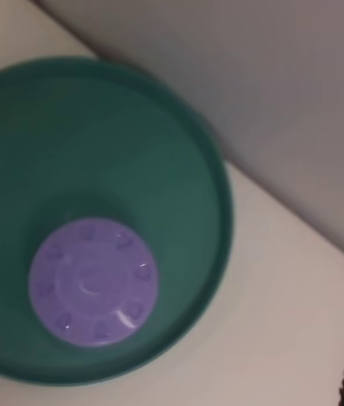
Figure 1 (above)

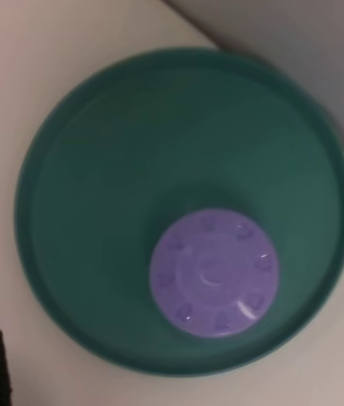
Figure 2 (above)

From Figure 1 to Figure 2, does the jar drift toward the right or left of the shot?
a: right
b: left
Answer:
a
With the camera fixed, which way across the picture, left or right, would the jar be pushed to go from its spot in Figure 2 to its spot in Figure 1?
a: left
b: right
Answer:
a
